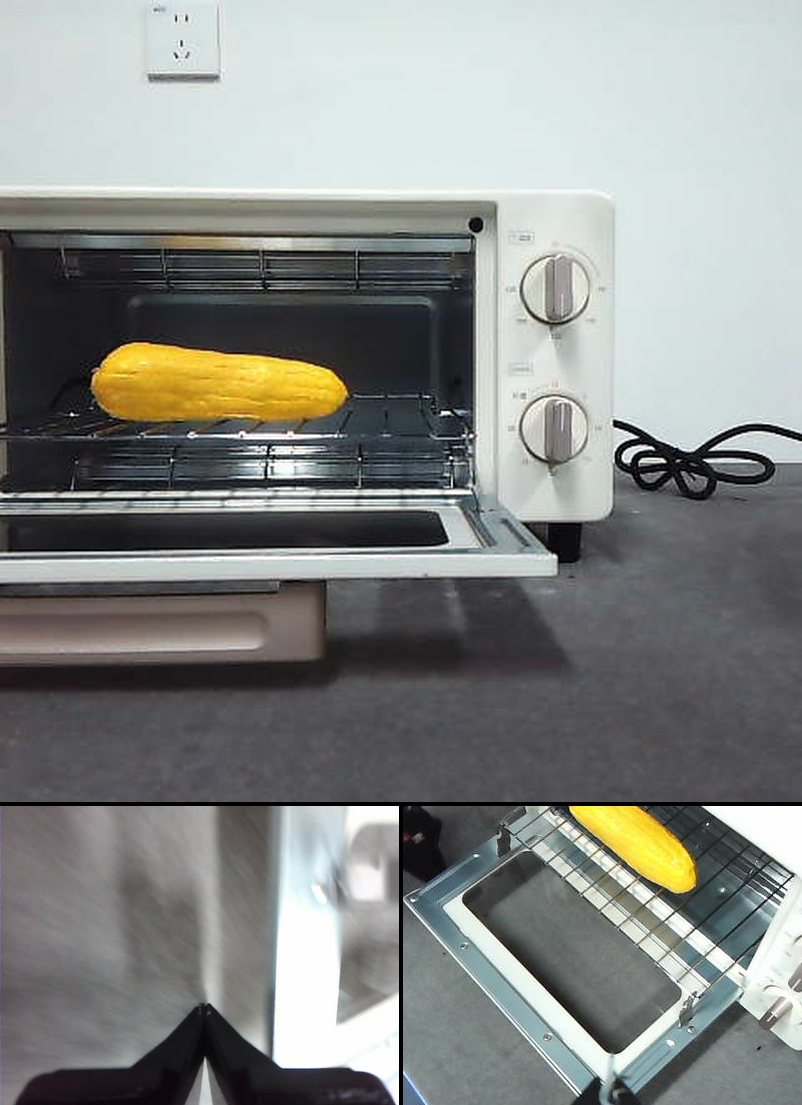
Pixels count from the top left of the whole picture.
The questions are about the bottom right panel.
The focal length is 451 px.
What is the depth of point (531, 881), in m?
0.492
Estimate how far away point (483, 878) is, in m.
0.461
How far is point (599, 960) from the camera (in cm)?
45.3
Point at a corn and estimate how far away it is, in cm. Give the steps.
Position in the image: (633, 833)
Opposite edges: (618, 856), (652, 816)
Apparent size = √((652 - 618)² + (856 - 816)²) = 52 px
Real size ≈ 4.2 cm
Distance = focal length × real size / apparent size = 451 × 4.2 / 52 = 36.4 cm
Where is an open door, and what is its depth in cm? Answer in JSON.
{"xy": [480, 942], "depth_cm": 42.0}
